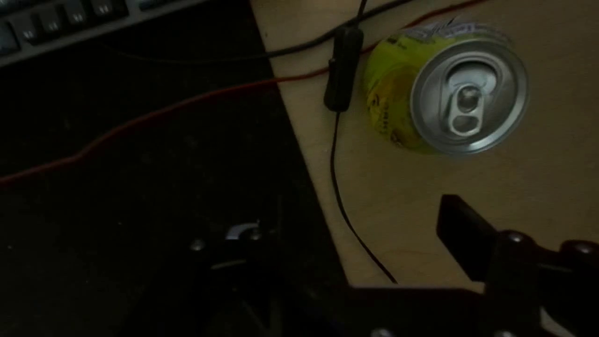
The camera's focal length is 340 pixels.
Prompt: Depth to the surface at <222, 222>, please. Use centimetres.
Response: It's roughly 32.2 cm from the lens.

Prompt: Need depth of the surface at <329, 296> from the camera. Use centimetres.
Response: About 8.3 cm from the camera.

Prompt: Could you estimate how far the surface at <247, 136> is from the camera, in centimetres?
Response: It's 29.2 cm away.

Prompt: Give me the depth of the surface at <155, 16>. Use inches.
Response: Looks like 9.2 in.

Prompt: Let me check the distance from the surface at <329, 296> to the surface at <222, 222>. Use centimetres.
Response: About 25.2 cm apart.

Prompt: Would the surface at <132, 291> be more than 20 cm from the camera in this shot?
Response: Yes.

